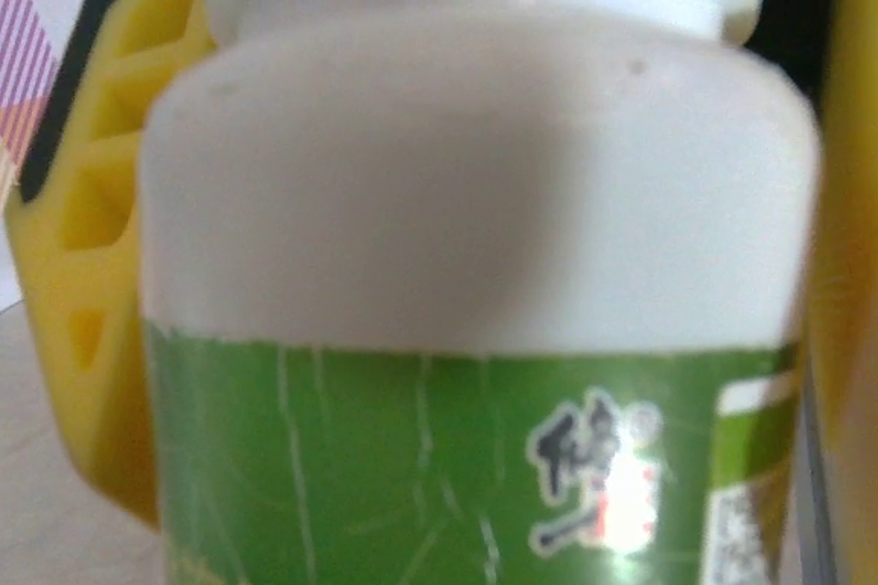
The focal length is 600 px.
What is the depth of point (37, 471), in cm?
41.1
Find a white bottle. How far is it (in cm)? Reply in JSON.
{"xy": [473, 255], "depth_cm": 4.2}
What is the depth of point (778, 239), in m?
0.046
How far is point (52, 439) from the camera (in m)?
0.436
